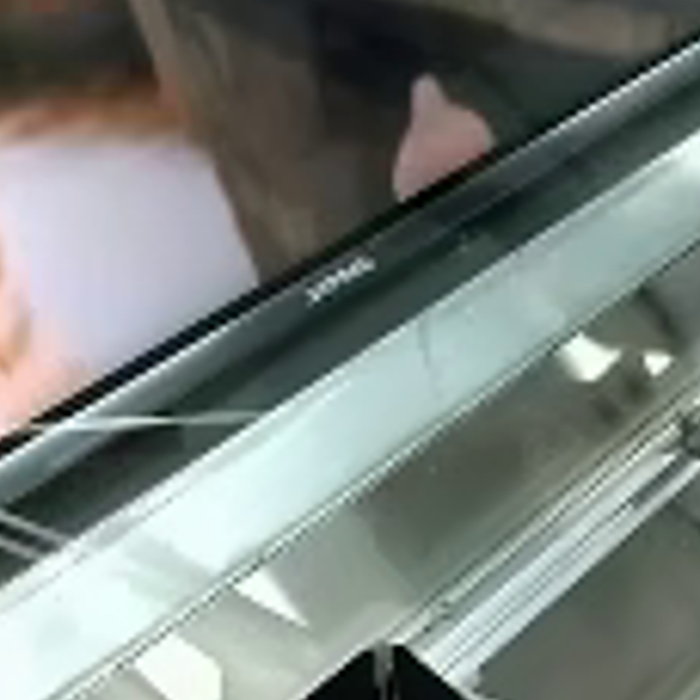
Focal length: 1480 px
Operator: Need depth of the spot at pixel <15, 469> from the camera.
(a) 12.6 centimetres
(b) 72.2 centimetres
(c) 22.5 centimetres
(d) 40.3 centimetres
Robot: d
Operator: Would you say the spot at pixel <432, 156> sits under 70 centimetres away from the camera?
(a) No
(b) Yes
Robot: b
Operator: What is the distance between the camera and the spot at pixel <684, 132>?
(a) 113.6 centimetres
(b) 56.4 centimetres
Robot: b
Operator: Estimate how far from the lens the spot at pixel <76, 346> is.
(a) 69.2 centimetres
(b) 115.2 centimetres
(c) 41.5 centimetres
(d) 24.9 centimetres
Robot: c
